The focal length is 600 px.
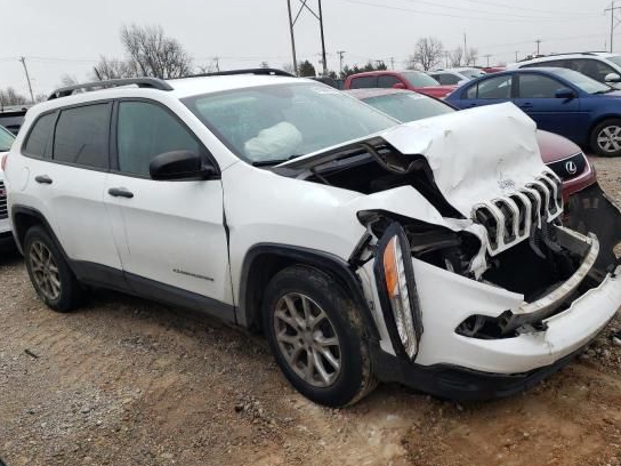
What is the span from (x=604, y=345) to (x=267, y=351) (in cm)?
207

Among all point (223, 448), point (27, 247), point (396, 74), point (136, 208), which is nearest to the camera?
point (223, 448)

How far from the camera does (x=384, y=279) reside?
2559mm

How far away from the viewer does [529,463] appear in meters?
2.63

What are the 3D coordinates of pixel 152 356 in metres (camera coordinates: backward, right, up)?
(-4.11, -1.09, -0.85)

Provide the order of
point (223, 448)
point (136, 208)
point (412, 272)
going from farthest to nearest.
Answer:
point (136, 208) > point (223, 448) > point (412, 272)

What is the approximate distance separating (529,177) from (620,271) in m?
0.72

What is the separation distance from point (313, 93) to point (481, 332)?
2294 millimetres

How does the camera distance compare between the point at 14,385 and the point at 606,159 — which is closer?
the point at 14,385

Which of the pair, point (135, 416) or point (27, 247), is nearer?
point (135, 416)

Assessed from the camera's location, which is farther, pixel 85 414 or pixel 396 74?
pixel 396 74

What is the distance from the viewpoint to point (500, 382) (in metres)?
2.64

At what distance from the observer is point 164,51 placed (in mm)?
62111

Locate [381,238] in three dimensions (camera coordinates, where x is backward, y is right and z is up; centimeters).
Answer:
(-261, 31, -2)

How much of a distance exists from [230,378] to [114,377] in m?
0.81

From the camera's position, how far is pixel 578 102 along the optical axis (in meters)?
9.57

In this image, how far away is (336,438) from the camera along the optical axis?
2.98m

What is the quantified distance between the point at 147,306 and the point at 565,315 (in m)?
3.43

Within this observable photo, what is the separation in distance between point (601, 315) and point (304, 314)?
1.48 meters

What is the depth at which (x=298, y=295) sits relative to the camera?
3114mm

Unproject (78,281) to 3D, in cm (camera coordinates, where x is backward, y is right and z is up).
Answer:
(-495, -192, -40)

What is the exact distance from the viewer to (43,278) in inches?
206

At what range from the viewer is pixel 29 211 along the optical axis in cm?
504
